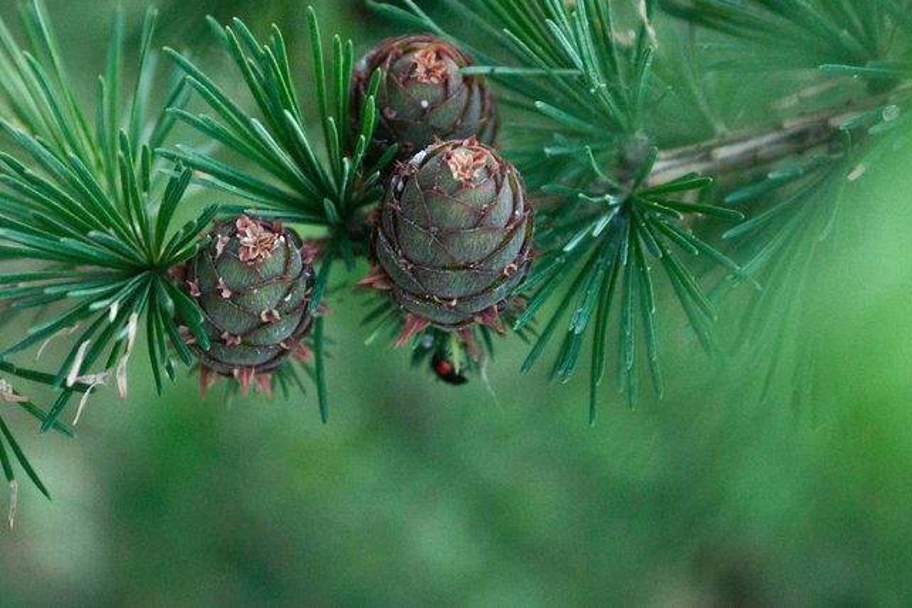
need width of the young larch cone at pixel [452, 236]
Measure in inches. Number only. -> 0.9
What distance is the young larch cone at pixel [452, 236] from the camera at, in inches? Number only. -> 9.2
